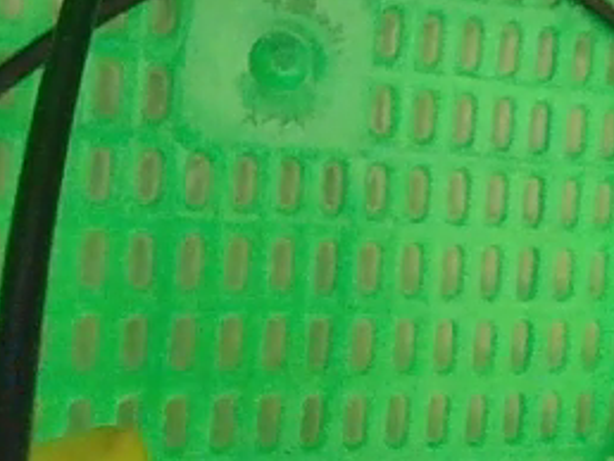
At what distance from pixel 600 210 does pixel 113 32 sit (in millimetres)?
81

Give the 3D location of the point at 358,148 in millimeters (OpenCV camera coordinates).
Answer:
(8, -12, 139)

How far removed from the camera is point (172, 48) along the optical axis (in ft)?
0.43

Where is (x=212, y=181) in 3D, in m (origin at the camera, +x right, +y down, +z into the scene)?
(-0.013, -0.007, 0.135)

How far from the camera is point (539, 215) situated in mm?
148

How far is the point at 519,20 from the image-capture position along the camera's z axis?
141mm

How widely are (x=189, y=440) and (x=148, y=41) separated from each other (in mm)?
57

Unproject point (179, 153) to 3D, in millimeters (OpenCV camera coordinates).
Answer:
(-17, -11, 133)

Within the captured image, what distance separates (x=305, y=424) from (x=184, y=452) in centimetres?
1.8

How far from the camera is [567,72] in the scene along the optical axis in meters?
0.14

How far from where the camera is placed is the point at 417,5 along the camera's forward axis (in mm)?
137

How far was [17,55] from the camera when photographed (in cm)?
12.3

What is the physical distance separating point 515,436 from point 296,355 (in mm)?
40

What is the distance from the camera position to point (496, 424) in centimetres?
15.1

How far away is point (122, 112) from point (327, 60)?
0.03m

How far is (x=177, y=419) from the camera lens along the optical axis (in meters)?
0.14

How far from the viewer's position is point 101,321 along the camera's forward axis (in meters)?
0.13

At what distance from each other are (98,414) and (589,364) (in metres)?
0.08
